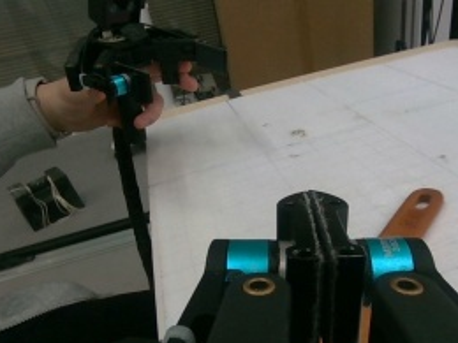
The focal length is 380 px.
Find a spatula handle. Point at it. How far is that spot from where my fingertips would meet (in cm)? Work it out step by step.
Where the fingertips would meet: pixel (299, 232), depth: about 11.2 cm
Spatula handle: pixel (411, 211), depth: about 26.7 cm
Forward = object depth - fingertip depth = 26.7 - 11.2 = 15.5 cm
Right of the fingertips: about 9.0 cm
Down from the fingertips: about -0.6 cm
Straight-line distance = sqrt(forward^2 + right^2 + down^2) = sqrt(15.5^2 + 9.0^2 + (-0.6)^2) = 17.9 cm
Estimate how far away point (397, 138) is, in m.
0.384
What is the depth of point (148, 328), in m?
0.337
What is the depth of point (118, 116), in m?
0.410
